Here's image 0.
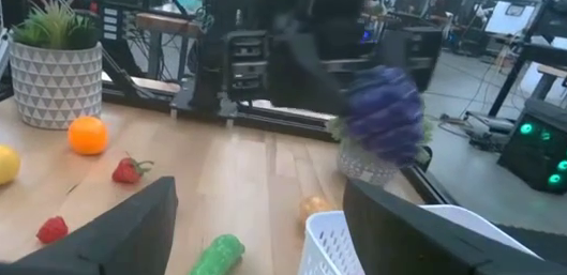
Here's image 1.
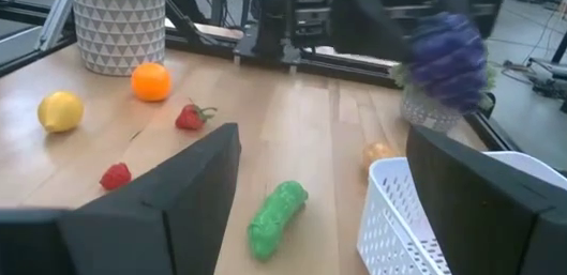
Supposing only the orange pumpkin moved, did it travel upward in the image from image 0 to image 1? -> yes
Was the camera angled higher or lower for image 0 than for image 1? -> higher
